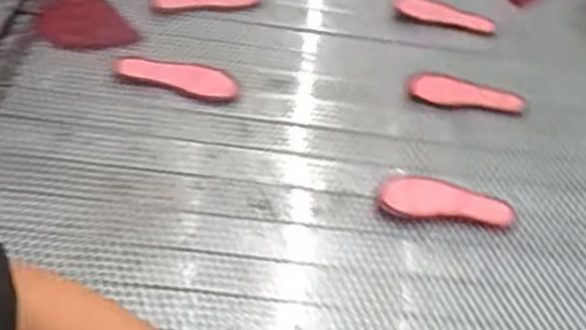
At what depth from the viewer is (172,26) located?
3.801ft

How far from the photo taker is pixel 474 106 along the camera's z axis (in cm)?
111.3

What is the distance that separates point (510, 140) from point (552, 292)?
0.277 meters

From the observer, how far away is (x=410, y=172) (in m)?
1.017

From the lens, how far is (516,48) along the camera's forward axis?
3.962 feet

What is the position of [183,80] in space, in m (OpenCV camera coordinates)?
(-0.195, -0.150, 1.084)

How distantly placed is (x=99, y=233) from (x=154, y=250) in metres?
0.085

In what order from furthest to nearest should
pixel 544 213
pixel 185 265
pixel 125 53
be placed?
pixel 125 53
pixel 544 213
pixel 185 265

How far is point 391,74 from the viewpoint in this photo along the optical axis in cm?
114.1

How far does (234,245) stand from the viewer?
3.057ft

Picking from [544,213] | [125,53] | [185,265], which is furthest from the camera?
[125,53]

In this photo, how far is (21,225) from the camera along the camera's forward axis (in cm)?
94.0

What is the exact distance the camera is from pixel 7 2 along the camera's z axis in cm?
111.6

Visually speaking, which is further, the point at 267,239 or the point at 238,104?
the point at 238,104

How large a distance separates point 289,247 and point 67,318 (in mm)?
599

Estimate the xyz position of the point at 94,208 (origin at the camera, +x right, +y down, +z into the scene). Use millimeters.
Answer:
(-305, 66, 938)

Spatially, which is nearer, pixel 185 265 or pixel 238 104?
pixel 185 265

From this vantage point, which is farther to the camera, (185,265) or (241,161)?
(241,161)

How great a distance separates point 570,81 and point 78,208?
90.4 cm

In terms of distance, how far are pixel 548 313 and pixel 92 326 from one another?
29.46 inches

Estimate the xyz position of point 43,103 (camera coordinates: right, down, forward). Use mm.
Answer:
(-434, -108, 1065)

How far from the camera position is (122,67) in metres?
1.099

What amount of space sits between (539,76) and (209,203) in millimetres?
667
